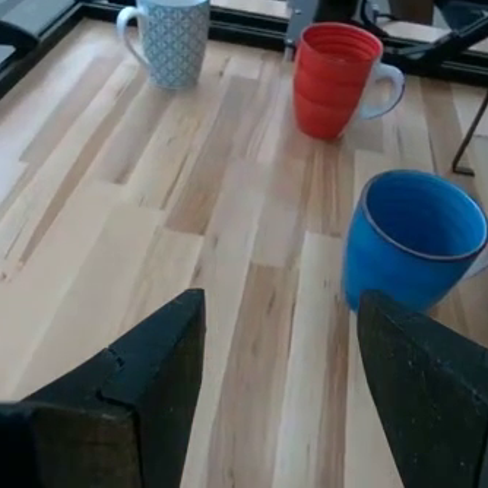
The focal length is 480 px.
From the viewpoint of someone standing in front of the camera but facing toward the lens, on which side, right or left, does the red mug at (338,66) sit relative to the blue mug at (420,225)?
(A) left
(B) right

B

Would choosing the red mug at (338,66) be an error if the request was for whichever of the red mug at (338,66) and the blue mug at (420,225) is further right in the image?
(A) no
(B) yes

B

